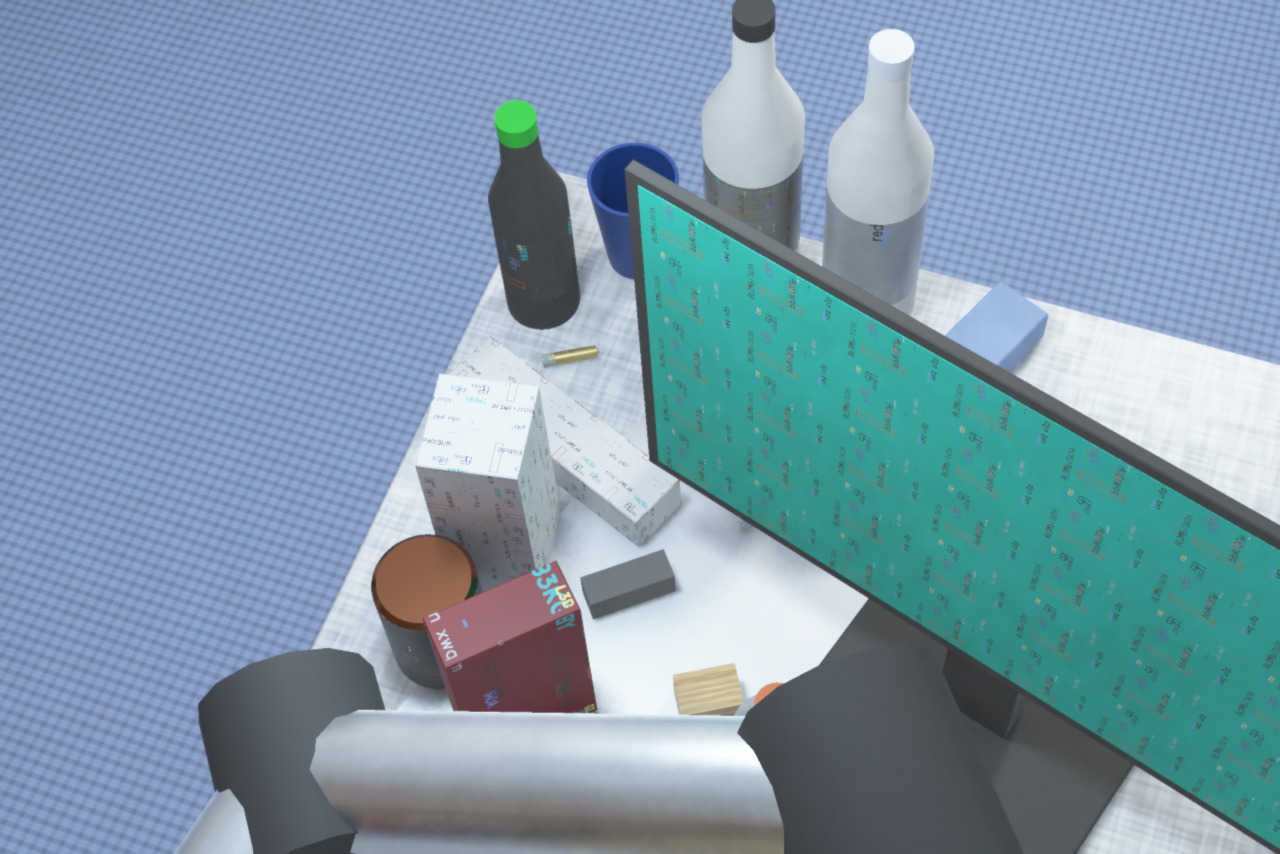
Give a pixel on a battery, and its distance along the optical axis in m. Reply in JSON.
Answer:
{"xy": [569, 356], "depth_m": 1.562}

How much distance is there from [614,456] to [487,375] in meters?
0.123

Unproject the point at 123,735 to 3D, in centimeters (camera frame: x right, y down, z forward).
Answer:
(-59.1, 35.3, 225.8)

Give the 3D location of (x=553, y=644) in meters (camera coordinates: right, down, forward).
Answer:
(-0.057, 0.143, 1.297)

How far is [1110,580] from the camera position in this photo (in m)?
1.100

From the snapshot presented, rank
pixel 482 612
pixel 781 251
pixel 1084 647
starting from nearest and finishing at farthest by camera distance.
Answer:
1. pixel 781 251
2. pixel 1084 647
3. pixel 482 612

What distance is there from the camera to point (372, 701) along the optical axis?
3.435 ft

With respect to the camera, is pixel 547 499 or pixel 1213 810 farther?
pixel 547 499

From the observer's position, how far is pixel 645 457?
1.477m

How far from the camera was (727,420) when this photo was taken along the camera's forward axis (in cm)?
125.7

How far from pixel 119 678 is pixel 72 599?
0.125m

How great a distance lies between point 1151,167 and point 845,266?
1234mm

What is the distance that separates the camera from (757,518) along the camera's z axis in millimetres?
1342

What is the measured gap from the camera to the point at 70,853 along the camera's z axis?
86.20 inches

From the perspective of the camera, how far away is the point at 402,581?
4.448ft

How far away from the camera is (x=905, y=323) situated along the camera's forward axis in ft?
3.410

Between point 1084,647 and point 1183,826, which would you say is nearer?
point 1084,647

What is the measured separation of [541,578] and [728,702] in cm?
18.9
